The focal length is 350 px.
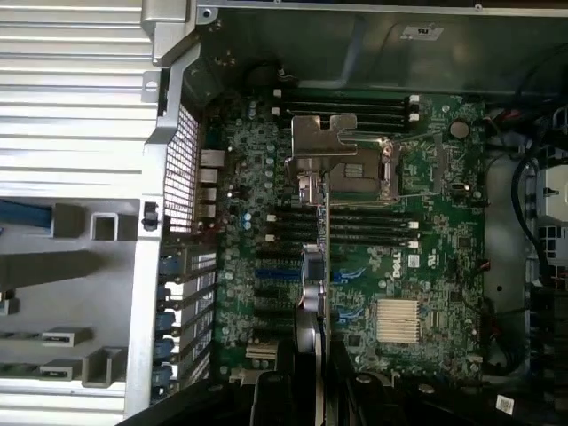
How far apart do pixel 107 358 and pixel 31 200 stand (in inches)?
8.30

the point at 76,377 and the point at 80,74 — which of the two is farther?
the point at 80,74

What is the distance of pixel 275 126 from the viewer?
38.7cm

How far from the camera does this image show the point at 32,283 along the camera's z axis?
1.034 ft

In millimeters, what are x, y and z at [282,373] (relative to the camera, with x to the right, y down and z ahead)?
(0, 46, 102)

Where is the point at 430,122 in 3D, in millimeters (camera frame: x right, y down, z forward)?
(164, -105, 386)

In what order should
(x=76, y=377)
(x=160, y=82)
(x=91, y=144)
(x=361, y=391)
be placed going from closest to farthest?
(x=361, y=391)
(x=160, y=82)
(x=76, y=377)
(x=91, y=144)

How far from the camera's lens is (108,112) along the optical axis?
0.42 metres

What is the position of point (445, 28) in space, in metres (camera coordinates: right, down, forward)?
(0.129, -0.150, 0.275)

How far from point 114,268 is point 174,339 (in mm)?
179

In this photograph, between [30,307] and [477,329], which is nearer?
[477,329]

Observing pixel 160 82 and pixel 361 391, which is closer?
pixel 361 391

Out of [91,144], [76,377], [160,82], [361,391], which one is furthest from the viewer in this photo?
[91,144]

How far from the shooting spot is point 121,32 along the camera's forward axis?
42.8 cm

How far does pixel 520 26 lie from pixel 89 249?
469 millimetres

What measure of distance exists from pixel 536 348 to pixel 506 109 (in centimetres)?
24.5

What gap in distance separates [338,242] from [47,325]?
13.62 inches

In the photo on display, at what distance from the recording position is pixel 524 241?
0.37 meters

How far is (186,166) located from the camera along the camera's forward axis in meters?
0.32

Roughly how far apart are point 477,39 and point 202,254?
0.976 feet

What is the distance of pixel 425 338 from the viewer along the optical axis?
36.9 centimetres

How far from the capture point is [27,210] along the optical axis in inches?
13.38

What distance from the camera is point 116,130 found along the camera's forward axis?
421mm
